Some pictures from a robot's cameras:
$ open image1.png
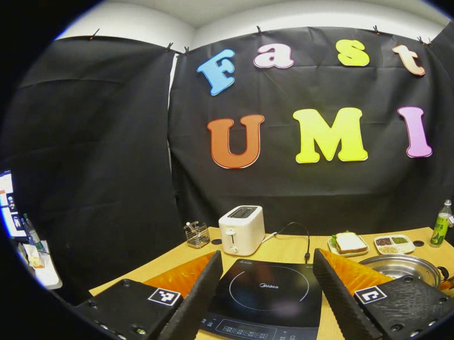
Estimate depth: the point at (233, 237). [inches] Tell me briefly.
I'd say 22.7 inches.
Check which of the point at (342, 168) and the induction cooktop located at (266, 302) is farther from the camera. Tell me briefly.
Looks like the point at (342, 168).
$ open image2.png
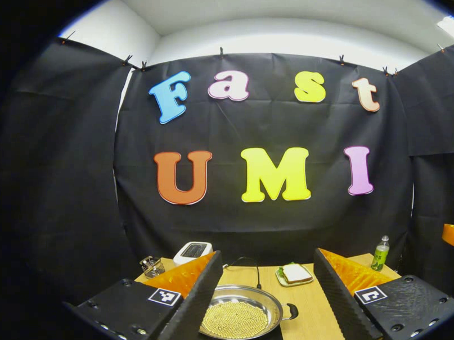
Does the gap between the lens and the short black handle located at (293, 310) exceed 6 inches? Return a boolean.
True
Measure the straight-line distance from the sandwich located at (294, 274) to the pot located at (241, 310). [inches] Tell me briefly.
Best guess: 11.7 inches.
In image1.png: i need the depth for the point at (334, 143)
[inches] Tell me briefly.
Its depth is about 27.0 inches.
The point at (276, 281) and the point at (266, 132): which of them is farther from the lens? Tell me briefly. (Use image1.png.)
The point at (266, 132) lies farther out.
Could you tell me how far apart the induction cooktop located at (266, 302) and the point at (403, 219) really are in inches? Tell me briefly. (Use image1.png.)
Roughly 30.8 inches in a straight line.
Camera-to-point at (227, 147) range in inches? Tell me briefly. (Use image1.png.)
Close to 35.8 inches.
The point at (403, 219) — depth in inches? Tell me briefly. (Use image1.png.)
About 20.0 inches from the camera.
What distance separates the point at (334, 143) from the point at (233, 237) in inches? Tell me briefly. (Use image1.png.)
Somewhere around 24.3 inches.
